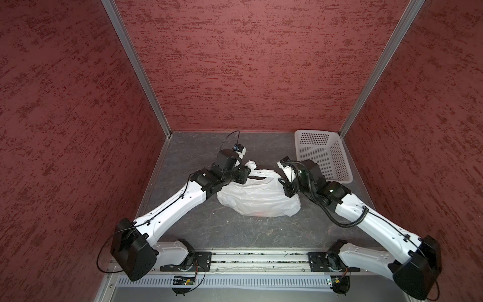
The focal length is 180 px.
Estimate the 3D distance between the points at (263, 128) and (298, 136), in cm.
25.6
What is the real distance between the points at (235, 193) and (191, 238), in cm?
28.3
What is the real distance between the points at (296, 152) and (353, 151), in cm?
44.2
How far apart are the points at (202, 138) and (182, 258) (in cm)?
73.9
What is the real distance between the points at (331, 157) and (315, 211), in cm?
36.0
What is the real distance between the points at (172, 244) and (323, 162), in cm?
88.8
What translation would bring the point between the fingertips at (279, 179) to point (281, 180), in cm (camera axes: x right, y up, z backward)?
0.4, 0.2, 2.5
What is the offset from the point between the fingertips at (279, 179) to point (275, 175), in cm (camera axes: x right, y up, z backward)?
-1.6, 1.9, 1.2
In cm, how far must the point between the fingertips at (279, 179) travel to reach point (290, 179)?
11.2
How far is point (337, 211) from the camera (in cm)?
54.0
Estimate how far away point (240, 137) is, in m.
1.228
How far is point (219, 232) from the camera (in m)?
0.829
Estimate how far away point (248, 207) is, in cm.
79.1
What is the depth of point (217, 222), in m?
0.862
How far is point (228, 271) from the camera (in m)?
0.733
